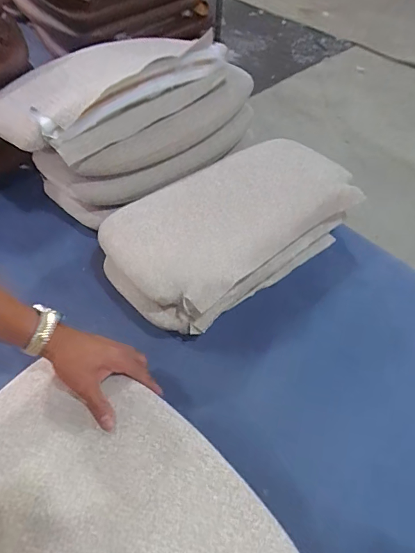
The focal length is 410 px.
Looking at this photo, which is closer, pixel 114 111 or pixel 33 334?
pixel 33 334

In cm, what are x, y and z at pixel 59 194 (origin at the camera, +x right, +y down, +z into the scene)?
(-28.0, -15.4, 77.5)

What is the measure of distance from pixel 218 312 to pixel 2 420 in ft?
1.054

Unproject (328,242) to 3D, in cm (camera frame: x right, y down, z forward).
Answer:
(23.6, -6.7, 79.8)

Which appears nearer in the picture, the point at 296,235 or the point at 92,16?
the point at 296,235

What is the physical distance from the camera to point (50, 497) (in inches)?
17.51

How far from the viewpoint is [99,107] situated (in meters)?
0.708

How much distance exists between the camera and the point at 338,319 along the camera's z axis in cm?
70.2

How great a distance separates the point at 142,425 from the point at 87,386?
8.1 centimetres

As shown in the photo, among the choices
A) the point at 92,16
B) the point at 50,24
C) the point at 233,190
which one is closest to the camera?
the point at 233,190

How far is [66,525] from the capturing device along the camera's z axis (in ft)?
1.404

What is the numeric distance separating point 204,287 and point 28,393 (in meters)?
0.272

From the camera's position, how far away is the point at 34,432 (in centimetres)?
50.0

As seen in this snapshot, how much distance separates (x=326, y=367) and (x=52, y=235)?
0.552m

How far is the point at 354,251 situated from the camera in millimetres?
799

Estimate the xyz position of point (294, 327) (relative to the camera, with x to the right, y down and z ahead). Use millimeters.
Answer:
(146, 85, 684)

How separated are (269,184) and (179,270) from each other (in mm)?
251

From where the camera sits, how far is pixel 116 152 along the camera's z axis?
2.319 ft

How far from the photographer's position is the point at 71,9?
96.2 centimetres

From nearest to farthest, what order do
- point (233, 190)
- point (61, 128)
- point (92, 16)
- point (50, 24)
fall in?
point (61, 128) < point (233, 190) < point (92, 16) < point (50, 24)

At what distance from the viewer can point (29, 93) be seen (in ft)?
2.273

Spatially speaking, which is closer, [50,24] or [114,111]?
[114,111]

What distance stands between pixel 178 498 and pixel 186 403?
0.153 meters
